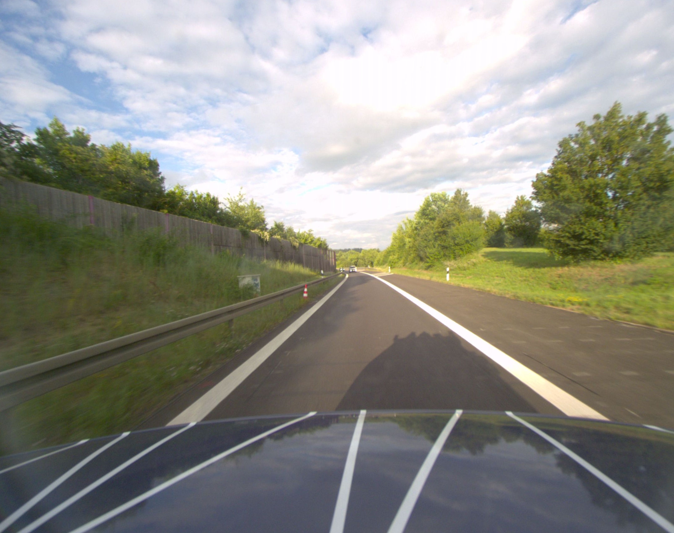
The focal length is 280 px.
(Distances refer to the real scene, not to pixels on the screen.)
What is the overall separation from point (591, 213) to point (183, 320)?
1711cm

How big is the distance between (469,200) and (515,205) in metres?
12.1

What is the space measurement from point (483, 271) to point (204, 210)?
24047mm

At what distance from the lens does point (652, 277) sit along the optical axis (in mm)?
10040

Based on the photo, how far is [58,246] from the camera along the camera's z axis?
28.2ft

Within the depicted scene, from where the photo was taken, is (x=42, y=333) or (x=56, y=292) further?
(x=56, y=292)

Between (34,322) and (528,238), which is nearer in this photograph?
(34,322)

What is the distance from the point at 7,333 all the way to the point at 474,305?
11.6 m

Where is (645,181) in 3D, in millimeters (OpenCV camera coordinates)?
(13575, -3710, 11100)

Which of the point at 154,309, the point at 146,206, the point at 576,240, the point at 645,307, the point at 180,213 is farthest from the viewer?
the point at 180,213

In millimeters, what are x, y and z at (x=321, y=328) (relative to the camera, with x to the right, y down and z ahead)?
(-336, 1693, 7757)

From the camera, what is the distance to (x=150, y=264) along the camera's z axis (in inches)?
440

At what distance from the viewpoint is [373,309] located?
10.3 metres

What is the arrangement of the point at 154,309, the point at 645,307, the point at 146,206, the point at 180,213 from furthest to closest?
the point at 180,213 > the point at 146,206 > the point at 154,309 > the point at 645,307

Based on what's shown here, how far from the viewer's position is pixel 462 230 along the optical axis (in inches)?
1189

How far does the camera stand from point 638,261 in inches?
485

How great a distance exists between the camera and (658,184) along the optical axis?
10.5m

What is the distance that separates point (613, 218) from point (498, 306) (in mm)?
7901

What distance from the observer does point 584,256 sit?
42.3 feet

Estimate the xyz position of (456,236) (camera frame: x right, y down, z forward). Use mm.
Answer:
(13649, -3430, 30724)

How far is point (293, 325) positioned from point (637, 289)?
498 inches

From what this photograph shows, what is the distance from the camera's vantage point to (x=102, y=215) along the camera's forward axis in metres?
13.7

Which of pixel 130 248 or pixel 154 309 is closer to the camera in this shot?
pixel 154 309
